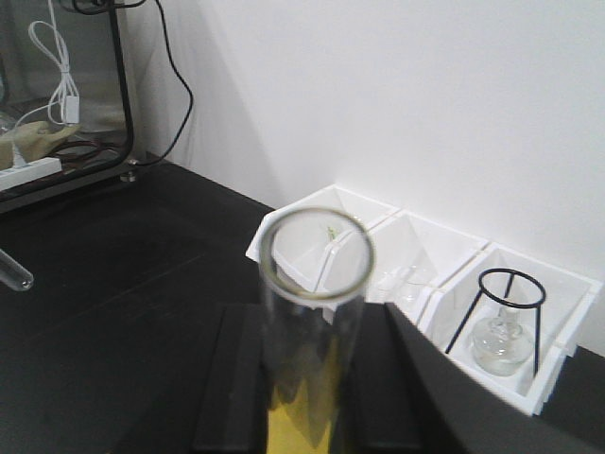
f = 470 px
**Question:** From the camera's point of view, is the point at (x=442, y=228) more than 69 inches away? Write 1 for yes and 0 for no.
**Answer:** 0

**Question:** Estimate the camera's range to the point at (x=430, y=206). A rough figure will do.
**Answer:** approx. 78 centimeters

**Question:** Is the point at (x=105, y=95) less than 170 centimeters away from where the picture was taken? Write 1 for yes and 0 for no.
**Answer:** 1

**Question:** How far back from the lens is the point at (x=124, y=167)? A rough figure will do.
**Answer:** approx. 113 centimeters

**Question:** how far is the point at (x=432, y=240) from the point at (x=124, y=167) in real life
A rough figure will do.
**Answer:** approx. 75 centimeters

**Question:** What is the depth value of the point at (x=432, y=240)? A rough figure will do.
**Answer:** approx. 79 centimeters

